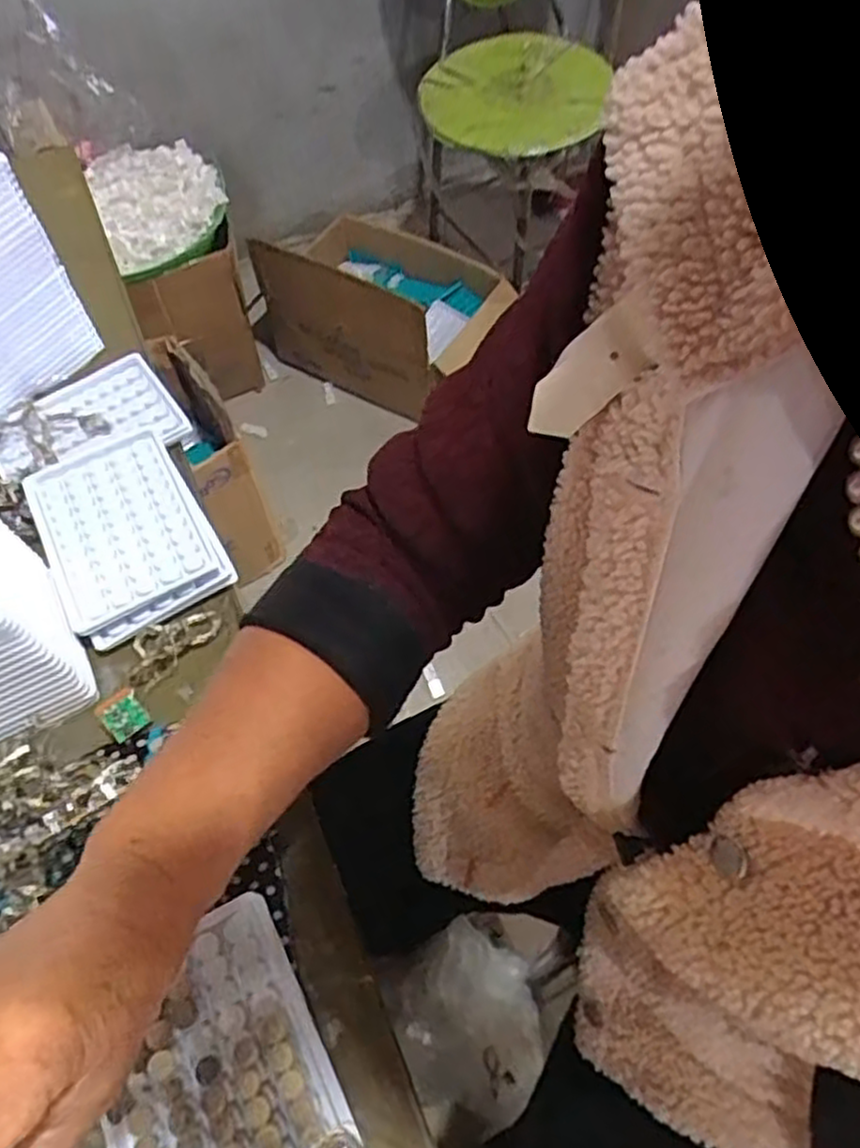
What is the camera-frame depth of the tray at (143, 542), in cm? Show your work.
Edge pixels: (76, 454), (164, 620)
Physical size across the view ≈ 12.4 cm
Size in pixels = √((164 − 76)² + (620 − 454)²) = 188 px
Focal length ≈ 750 px
Depth = focal length × physical size ÷ size in pixels = 750 × 12.4 ÷ 188 = 49.5 cm
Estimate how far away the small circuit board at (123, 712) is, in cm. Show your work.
Edge pixels: (110, 696), (135, 735)
Physical size across the view ≈ 2.7 cm
Size in pixels = √((135 − 110)² + (735 − 696)²) = 46 px
Depth = focal length × physical size ÷ size in pixels = 750 × 2.7 ÷ 46 = 44.0 cm
